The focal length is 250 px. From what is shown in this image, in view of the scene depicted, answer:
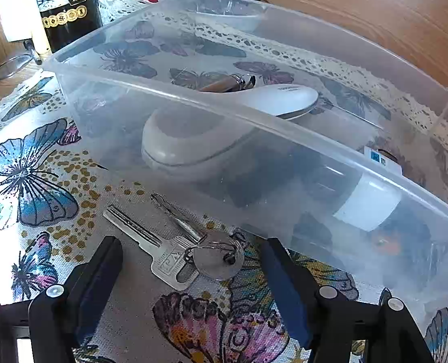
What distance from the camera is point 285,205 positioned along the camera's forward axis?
3.73 inches

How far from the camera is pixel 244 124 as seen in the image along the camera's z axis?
0.226ft

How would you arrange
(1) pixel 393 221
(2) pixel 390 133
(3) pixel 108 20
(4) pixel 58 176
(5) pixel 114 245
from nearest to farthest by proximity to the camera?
(1) pixel 393 221 < (5) pixel 114 245 < (4) pixel 58 176 < (2) pixel 390 133 < (3) pixel 108 20

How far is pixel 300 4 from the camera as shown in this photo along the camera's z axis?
256mm

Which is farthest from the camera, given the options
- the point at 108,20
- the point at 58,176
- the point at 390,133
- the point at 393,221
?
the point at 108,20

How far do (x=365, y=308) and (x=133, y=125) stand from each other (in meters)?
0.11

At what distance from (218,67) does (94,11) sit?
0.17 meters

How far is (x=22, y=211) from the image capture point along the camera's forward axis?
0.369 feet

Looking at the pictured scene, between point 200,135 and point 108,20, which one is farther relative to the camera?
point 108,20

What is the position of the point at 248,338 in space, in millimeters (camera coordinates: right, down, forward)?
(13, 70, 96)

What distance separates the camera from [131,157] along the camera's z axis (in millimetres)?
116

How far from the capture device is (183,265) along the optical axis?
11.3cm

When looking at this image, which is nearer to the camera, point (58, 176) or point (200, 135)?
point (200, 135)

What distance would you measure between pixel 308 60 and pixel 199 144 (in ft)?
0.72

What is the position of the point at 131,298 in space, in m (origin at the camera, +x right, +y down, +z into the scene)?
(-0.041, 0.054, 0.099)

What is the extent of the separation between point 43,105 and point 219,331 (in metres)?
0.21

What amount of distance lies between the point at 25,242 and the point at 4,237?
1.8 centimetres

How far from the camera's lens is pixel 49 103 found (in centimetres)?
16.8

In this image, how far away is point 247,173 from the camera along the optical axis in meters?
0.09

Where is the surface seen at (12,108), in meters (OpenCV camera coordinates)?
(-0.193, -0.069, 0.163)

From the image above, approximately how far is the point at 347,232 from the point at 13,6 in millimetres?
449

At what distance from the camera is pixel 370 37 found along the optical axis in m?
0.25

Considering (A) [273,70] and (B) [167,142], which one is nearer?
(B) [167,142]
